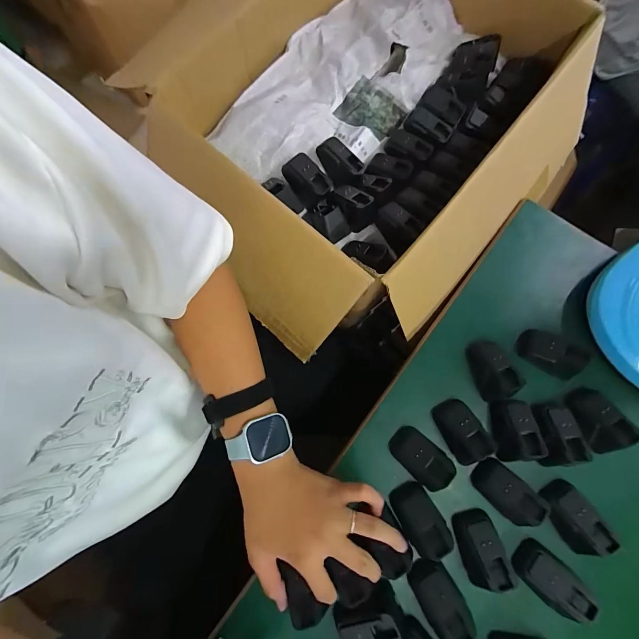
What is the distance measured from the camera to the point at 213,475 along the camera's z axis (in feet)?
1.617

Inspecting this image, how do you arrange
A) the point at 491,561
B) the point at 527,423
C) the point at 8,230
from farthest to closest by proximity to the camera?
the point at 527,423
the point at 491,561
the point at 8,230

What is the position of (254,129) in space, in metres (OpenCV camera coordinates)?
(-0.097, -0.283, 0.481)

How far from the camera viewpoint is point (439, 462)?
35.0 cm

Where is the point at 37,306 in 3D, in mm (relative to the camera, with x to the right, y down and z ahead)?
(-139, -6, 158)

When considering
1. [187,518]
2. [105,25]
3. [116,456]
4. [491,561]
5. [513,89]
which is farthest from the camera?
[105,25]

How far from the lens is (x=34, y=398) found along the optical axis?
179mm

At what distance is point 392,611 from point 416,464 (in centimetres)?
13.8

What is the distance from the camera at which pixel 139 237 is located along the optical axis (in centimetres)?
22.6

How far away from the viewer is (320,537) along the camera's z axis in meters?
0.306

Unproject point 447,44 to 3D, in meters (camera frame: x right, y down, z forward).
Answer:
(0.218, -0.470, 0.550)

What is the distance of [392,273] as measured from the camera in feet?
1.163

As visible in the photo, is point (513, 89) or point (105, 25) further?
point (105, 25)

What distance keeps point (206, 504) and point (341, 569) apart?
219 millimetres

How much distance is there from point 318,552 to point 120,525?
9.87 inches

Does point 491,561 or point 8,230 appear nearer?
point 8,230

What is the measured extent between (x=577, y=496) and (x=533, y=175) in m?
0.422

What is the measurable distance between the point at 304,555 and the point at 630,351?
0.435 meters

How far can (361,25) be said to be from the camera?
0.522 m

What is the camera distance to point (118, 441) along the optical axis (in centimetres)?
27.4

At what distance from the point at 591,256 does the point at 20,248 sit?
585 millimetres

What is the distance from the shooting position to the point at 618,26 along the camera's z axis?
77.4 cm

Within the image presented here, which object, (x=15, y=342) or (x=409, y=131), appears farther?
(x=409, y=131)
